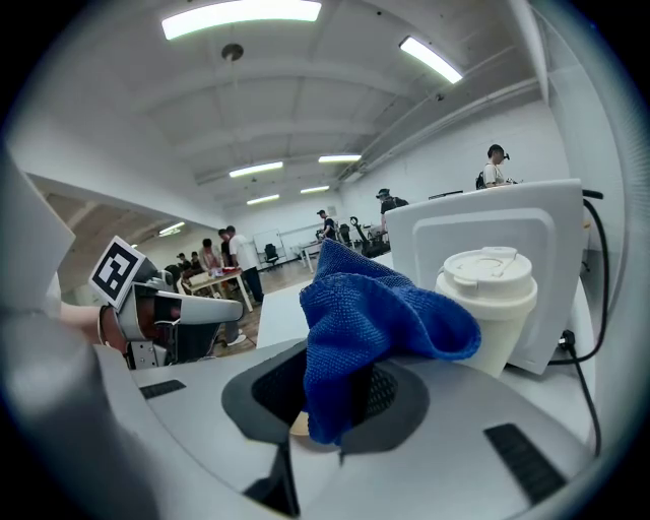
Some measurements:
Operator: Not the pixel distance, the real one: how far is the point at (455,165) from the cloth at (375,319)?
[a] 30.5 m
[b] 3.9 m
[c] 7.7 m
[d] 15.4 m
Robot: b
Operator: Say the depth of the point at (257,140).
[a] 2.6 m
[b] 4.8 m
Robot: a
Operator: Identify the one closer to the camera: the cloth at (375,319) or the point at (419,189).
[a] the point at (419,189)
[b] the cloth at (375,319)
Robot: b
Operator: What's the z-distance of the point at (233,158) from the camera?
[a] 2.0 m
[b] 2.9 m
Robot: b
